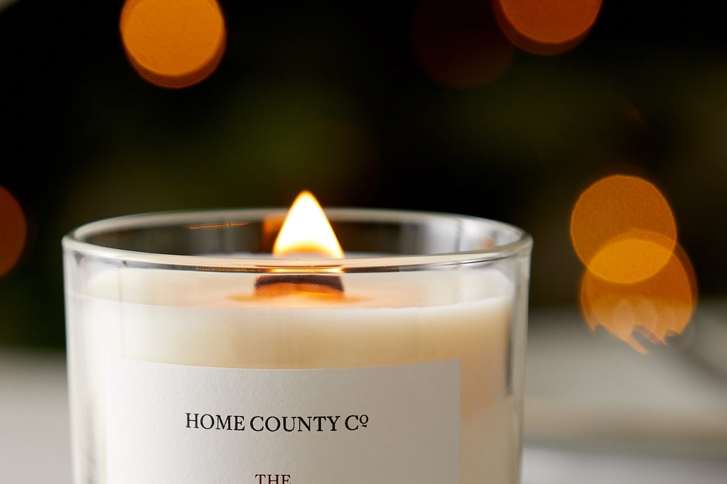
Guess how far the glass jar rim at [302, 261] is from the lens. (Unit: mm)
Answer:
403 mm
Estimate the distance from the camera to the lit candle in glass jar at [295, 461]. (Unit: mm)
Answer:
406 mm
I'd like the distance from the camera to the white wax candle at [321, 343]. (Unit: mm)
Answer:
405 mm
